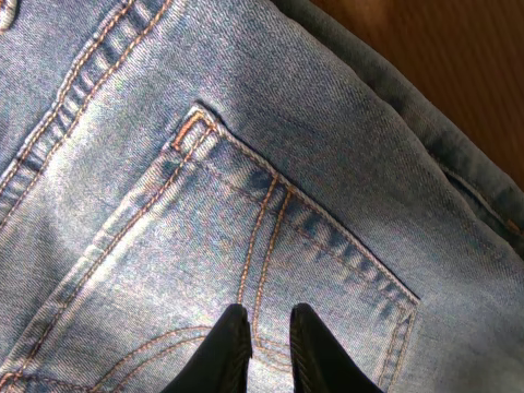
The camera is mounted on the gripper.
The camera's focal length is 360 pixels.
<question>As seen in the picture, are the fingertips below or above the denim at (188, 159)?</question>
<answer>below</answer>
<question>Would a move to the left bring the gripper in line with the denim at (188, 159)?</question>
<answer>yes</answer>
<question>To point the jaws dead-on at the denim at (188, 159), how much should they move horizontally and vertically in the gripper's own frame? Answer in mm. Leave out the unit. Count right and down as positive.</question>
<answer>-23, -36</answer>
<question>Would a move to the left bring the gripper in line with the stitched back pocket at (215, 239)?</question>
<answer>yes</answer>
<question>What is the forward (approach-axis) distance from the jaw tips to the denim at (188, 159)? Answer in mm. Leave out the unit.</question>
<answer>27</answer>
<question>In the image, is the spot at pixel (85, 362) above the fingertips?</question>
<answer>no</answer>
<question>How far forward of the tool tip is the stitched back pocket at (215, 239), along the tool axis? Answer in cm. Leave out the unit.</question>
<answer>2.8</answer>
